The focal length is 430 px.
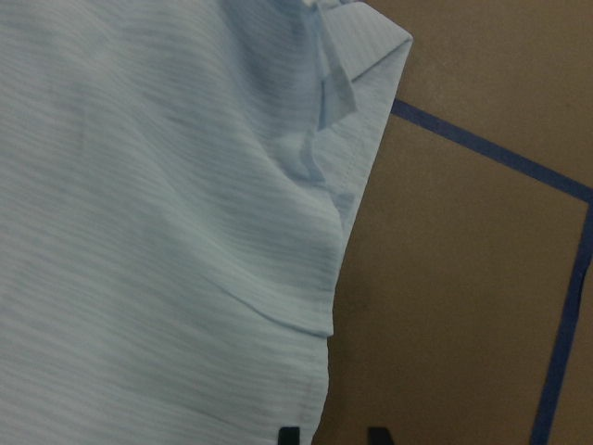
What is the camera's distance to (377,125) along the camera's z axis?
24.4 centimetres

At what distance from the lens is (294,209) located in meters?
0.228

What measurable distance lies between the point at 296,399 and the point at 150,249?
101 mm

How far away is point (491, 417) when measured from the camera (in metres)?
0.222

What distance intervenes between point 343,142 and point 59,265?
6.17 inches

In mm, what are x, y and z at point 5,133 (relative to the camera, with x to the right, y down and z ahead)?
(-145, -44, 211)

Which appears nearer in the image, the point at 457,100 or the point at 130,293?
the point at 130,293

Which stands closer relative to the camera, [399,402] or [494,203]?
[399,402]

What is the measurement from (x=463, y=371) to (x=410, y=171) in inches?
4.38

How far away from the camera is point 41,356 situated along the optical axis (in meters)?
0.192

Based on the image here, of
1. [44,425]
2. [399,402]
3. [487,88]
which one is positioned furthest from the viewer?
[487,88]

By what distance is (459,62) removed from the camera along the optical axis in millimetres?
263

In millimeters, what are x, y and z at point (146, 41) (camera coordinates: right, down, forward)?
(-82, -98, 234)

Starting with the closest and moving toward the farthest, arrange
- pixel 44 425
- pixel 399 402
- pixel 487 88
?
pixel 44 425 < pixel 399 402 < pixel 487 88

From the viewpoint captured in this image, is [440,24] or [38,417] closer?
[38,417]

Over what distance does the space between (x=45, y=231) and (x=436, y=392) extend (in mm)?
209

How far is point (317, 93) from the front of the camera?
0.243 m

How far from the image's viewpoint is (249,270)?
0.218 meters

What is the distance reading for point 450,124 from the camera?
0.828 feet

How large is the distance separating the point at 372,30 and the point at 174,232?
165mm

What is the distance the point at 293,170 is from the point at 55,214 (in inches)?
4.72

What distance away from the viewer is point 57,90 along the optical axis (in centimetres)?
22.1

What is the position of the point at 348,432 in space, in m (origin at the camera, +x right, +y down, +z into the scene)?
(0.025, 0.103, 0.210)
